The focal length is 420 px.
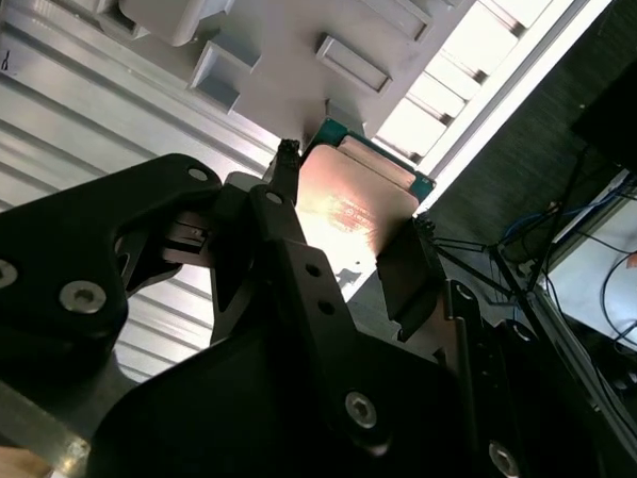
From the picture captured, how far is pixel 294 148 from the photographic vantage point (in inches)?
5.55

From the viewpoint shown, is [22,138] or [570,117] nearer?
[22,138]

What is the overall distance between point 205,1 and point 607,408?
3.889 ft

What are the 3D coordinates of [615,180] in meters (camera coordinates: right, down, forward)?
(0.731, -0.144, 1.031)

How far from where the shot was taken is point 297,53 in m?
0.31

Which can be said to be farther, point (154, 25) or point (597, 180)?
point (597, 180)

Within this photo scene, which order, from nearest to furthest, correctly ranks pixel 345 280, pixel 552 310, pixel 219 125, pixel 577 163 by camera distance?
pixel 219 125, pixel 345 280, pixel 552 310, pixel 577 163

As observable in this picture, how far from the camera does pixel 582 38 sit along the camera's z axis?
106.7cm

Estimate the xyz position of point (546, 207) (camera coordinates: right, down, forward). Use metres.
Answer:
(0.734, -0.103, 1.352)

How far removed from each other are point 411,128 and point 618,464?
0.30 m

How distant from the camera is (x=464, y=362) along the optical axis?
0.09m

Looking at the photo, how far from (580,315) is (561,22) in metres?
1.40

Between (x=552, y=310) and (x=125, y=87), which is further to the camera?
(x=552, y=310)

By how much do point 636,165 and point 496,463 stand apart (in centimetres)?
116.1

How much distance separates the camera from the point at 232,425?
61 mm

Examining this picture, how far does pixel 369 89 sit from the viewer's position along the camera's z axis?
311mm

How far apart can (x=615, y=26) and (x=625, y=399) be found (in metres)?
1.44

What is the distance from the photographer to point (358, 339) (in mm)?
76

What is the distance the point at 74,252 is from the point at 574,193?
1477 mm

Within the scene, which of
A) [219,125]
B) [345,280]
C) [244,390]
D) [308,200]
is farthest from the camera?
[345,280]

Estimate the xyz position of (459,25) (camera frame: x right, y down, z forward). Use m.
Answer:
(0.102, -0.156, 0.303)

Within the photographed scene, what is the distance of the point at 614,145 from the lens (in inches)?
41.18

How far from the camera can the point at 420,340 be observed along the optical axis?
0.12 meters
